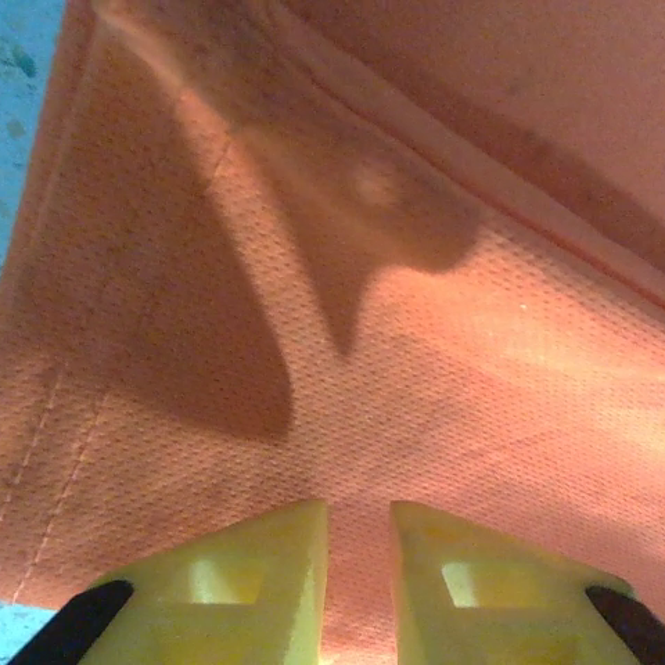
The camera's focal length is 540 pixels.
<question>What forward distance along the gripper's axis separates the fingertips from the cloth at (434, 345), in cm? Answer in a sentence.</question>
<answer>Along the gripper's pointing direction, the cloth at (434, 345) lies ahead of the fingertips by 2.0cm.</answer>
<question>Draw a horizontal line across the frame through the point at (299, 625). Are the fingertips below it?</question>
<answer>No.</answer>
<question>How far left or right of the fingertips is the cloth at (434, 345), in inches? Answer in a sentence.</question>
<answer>I need to move sideways to line up with the cloth at (434, 345), and the move is 0.5in right.</answer>
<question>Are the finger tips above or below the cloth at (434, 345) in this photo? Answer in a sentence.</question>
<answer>In the photo, the finger tips are below the cloth at (434, 345).</answer>
